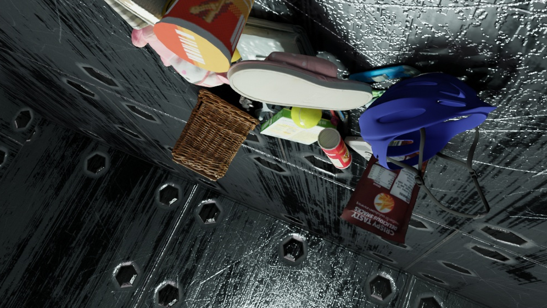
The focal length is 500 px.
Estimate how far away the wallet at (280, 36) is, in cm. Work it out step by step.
Opposite edges: (237, 46), (310, 44)
True size across the view: about 12.6 cm
Size in pixels = sqrt((310 - 237)^2 + (46 - 44)^2) = 73 px
Depth = focal length * true size / size in pixels = 500 * 12.6 / 73 = 86.3 cm
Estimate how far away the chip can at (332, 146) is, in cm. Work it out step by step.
Opposite edges: (323, 128), (346, 168)
True size across the view: about 10.7 cm
Size in pixels = sqrt((346 - 323)^2 + (168 - 128)^2) = 46 px
Depth = focal length * true size / size in pixels = 500 * 10.7 / 46 = 116.3 cm
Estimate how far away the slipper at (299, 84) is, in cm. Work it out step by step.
Opposite edges: (227, 72), (371, 89)
True size across the view: about 23.8 cm
Size in pixels = sqrt((371 - 227)^2 + (89 - 72)^2) = 145 px
Depth = focal length * true size / size in pixels = 500 * 23.8 / 145 = 82.1 cm
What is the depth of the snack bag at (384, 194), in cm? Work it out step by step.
Opposite edges: (405, 169), (375, 234)
True size across the view: about 14.6 cm
Size in pixels = sqrt((405 - 375)^2 + (234 - 169)^2) = 72 px
Depth = focal length * true size / size in pixels = 500 * 14.6 / 72 = 101.4 cm
